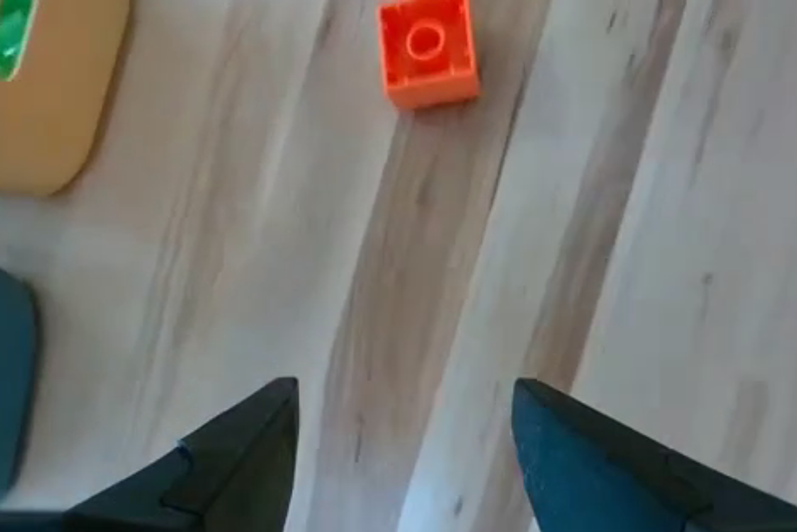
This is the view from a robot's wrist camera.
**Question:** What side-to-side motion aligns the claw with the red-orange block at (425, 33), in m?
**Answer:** Right 0.011 m

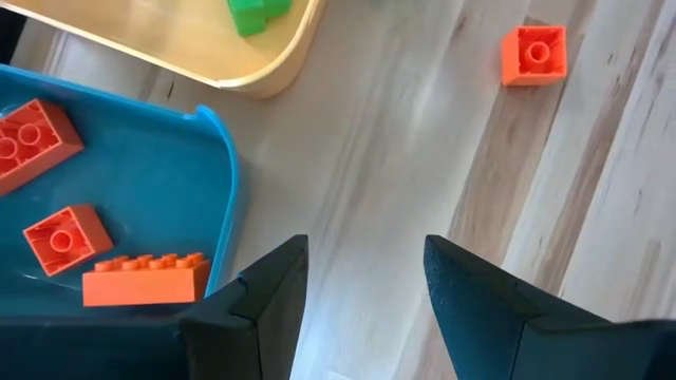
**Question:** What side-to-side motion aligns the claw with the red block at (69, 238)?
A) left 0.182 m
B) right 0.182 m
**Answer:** A)

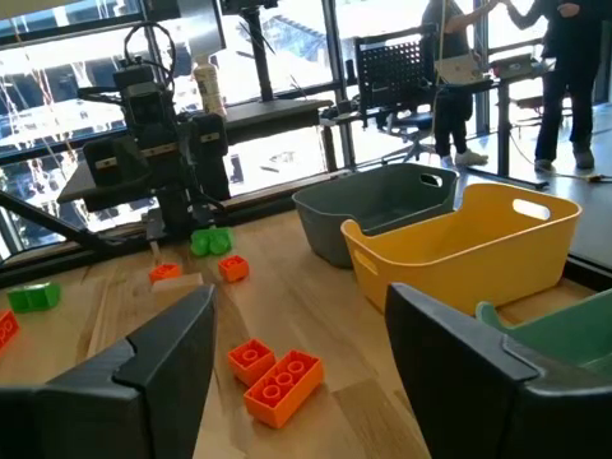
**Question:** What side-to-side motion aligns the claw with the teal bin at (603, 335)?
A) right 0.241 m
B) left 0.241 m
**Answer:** A)

